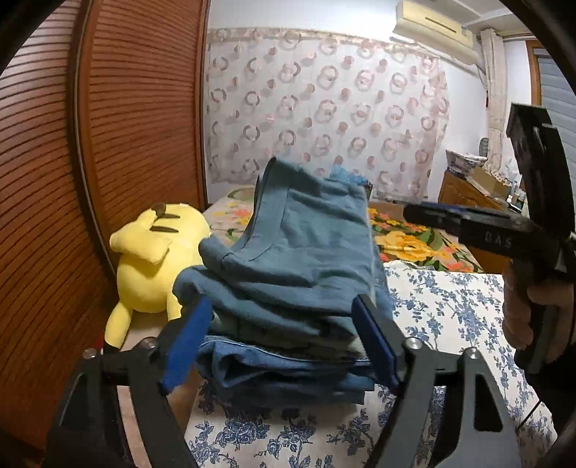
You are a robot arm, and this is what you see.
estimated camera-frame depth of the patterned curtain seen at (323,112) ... 1707 mm
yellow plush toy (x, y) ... (155,262)
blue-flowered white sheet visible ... Yes
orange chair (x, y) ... Can't see any orange chair
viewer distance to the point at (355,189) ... 280 mm
